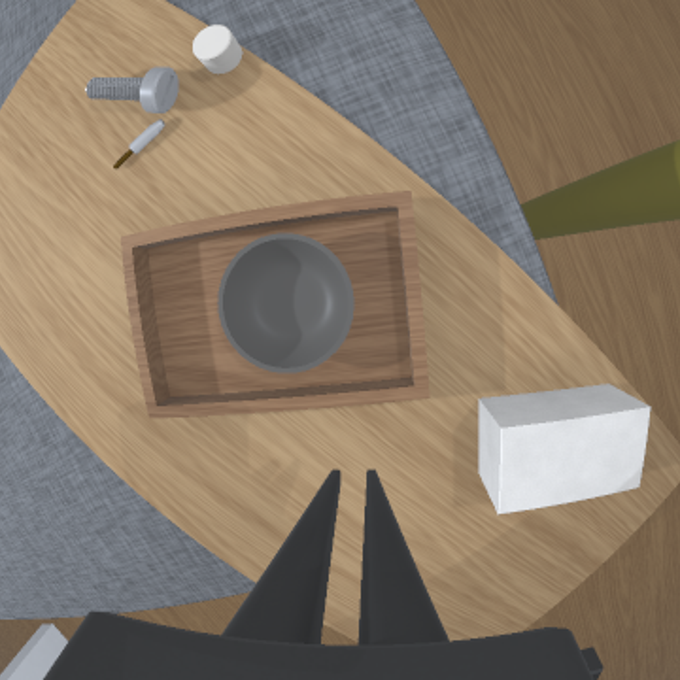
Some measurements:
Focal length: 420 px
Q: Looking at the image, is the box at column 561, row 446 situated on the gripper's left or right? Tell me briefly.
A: Right, I think.
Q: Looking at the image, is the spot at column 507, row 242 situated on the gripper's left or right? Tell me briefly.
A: Right, I think.
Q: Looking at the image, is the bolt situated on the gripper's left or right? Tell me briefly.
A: Left, I think.
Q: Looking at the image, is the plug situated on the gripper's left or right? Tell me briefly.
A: Left, I think.
